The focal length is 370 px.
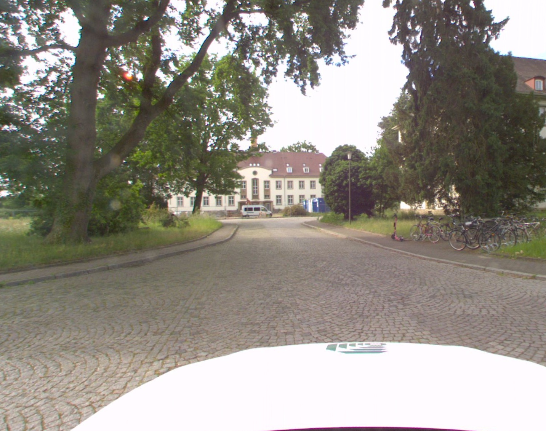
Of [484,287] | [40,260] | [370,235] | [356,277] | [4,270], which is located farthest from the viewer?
[370,235]

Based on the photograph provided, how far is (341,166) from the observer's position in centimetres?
2991

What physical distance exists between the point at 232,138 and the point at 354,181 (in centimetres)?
1758

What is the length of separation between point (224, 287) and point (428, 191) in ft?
54.4

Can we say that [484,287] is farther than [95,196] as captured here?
No

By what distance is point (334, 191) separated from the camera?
97.5ft

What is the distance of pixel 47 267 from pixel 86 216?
494 cm

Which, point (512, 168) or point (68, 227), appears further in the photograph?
point (512, 168)

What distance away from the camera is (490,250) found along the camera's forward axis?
10.4 metres

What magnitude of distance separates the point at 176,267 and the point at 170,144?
43.2 ft

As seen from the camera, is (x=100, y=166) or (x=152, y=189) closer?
(x=100, y=166)

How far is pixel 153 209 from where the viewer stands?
36.1 m

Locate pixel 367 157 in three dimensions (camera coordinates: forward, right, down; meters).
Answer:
(30.60, 8.17, -4.91)

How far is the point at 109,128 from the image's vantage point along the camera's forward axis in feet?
70.2

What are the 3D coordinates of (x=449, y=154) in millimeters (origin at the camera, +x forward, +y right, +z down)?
(20861, 10826, -3687)

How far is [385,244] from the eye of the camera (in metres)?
14.6

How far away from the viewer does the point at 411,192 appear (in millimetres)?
23120

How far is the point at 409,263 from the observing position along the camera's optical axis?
9496 mm

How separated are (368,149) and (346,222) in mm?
6993

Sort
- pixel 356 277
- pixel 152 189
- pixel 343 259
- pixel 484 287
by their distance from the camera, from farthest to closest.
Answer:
pixel 152 189 > pixel 343 259 > pixel 356 277 > pixel 484 287

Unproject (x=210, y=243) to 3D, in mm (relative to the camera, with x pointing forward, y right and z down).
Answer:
(17731, -2599, 1242)

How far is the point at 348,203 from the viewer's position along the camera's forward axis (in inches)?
1152

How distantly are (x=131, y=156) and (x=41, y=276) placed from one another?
12144 mm
